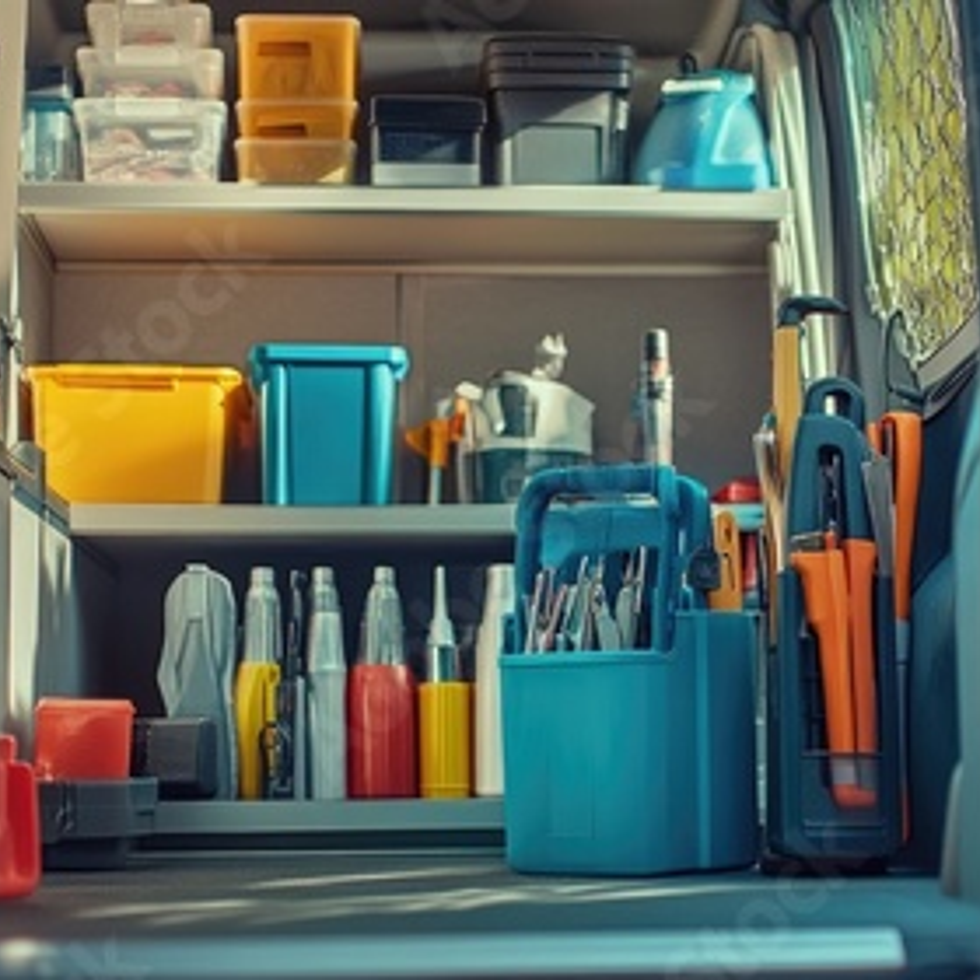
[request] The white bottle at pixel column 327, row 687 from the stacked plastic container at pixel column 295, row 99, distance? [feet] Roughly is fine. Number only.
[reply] 2
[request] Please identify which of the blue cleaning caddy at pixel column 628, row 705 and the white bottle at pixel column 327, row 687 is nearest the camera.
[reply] blue cleaning caddy
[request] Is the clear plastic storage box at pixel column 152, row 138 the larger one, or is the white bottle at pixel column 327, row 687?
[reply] white bottle
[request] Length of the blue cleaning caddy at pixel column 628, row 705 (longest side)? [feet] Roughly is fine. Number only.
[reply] 1
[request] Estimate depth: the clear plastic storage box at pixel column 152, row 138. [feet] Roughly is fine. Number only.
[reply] 12
